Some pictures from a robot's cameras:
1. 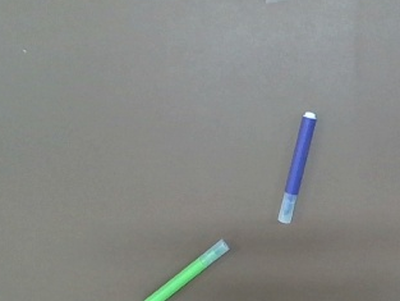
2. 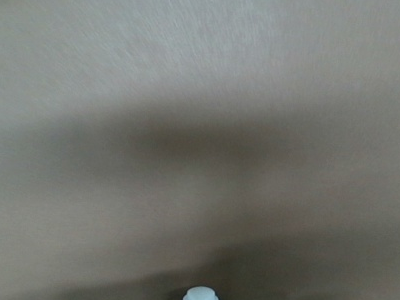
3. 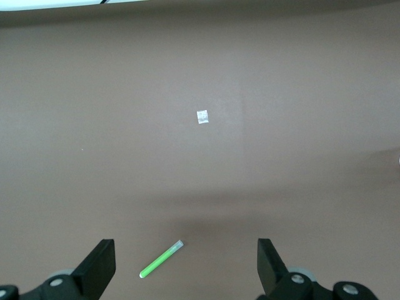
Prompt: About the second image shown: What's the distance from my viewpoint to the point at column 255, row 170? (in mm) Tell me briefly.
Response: Roughly 159 mm.

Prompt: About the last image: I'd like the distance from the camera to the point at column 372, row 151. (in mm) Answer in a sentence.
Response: The camera is 547 mm from the point at column 372, row 151.

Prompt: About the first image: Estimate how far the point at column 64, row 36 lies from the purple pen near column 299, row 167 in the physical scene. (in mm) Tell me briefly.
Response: About 315 mm.

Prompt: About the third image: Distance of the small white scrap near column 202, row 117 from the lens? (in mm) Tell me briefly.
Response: Roughly 568 mm.

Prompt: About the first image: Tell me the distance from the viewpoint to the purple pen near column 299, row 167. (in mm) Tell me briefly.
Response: 567 mm or so.

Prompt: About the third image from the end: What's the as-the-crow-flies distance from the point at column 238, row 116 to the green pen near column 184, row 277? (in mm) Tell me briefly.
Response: Looks like 203 mm.

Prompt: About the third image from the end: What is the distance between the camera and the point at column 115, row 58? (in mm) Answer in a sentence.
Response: It's roughly 604 mm from the lens.

